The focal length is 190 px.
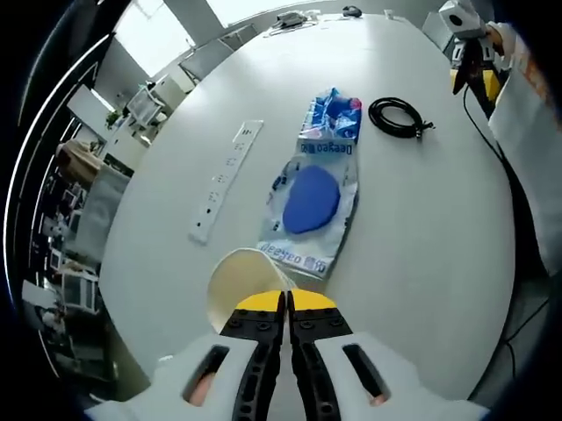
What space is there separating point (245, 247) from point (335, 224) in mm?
141

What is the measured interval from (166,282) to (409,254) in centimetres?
43.4

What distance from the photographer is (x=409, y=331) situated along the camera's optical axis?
15.7cm

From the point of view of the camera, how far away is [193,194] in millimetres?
370

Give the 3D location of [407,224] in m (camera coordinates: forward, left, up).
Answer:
(0.214, -0.163, -0.023)

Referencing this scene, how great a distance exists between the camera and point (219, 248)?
293 mm

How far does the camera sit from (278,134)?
35.6 cm

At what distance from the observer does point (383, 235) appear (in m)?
0.221

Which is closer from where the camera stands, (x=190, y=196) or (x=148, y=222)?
(x=190, y=196)

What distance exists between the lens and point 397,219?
0.222 meters

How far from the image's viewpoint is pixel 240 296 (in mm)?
128

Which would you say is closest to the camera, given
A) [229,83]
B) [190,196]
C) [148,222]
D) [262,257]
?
[262,257]

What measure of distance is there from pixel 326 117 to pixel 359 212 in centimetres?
16.6

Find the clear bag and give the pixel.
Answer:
(309,210)

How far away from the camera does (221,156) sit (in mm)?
387

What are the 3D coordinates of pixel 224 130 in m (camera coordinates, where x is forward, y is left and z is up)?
(0.430, 0.161, 0.201)

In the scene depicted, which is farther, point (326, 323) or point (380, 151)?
point (380, 151)

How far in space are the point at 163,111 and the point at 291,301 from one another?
3.529 m
